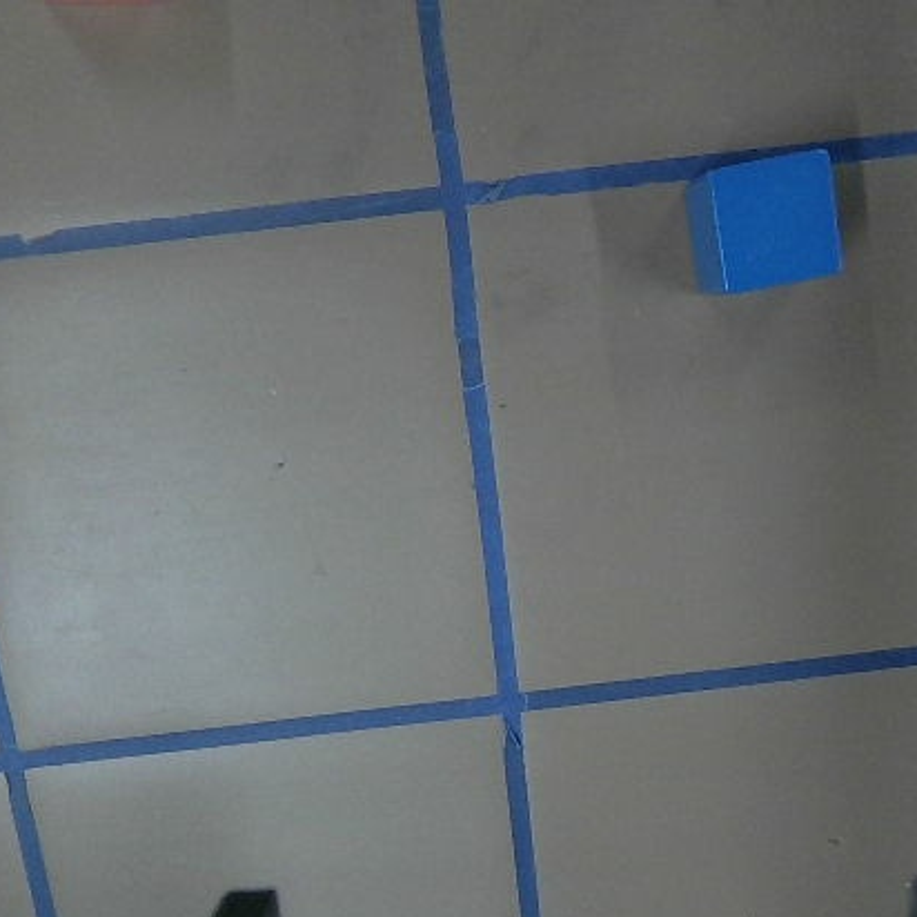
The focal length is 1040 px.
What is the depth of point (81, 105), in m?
0.443
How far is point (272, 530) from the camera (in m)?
0.486
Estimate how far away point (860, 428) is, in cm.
48.4
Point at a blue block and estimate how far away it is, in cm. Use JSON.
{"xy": [762, 217], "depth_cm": 41.4}
